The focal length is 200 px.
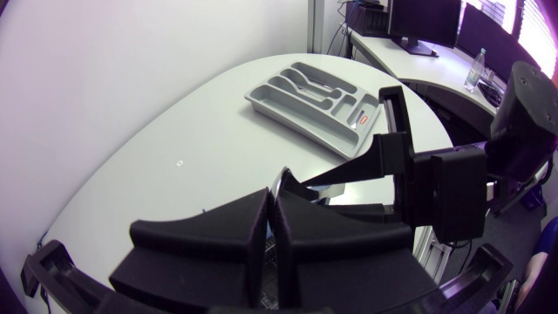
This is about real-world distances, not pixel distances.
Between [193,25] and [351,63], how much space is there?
68.4cm

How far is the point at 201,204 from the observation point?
0.427m

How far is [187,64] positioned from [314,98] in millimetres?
487

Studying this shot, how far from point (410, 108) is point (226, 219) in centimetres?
76.0

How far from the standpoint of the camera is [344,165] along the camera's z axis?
0.453 ft

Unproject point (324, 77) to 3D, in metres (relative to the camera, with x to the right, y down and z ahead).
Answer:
(0.193, -0.233, 0.662)

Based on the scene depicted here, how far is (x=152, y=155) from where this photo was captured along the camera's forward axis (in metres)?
0.531

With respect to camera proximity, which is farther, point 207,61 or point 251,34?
point 251,34

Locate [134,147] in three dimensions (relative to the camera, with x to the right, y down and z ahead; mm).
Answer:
(-464, 19, 560)

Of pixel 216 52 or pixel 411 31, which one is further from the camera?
pixel 411 31

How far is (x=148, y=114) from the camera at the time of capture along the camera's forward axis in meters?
0.631

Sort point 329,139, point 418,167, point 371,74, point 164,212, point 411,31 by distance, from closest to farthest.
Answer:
point 418,167, point 164,212, point 329,139, point 371,74, point 411,31

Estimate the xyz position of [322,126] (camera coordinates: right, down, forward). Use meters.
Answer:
(0.146, -0.046, 0.549)

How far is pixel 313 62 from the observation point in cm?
80.6

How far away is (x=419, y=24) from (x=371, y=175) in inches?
49.88

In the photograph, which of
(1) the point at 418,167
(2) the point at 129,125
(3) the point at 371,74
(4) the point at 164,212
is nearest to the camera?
(1) the point at 418,167

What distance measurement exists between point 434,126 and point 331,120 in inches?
16.35

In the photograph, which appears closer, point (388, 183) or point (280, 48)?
point (388, 183)

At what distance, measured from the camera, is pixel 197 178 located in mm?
474

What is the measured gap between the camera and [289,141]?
0.528 metres

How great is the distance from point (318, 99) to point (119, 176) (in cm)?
68.1

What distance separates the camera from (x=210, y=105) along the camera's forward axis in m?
0.660

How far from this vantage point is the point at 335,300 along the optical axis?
0.090ft
